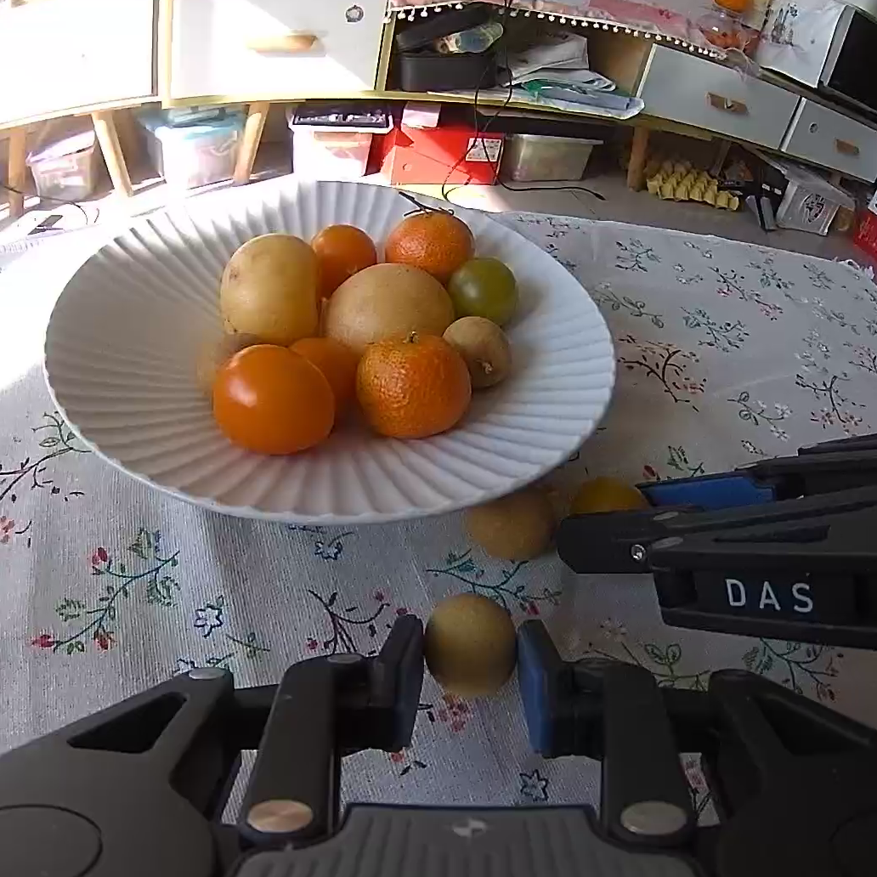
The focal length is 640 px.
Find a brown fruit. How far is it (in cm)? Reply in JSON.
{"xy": [513, 529], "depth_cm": 19.2}
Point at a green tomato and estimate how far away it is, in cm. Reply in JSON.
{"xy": [480, 287], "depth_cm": 23.2}
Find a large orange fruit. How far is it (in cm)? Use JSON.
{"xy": [414, 391], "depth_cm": 19.0}
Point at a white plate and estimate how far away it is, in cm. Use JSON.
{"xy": [131, 321], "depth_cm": 20.5}
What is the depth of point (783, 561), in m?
0.106
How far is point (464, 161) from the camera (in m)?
1.101
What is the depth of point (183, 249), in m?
0.236
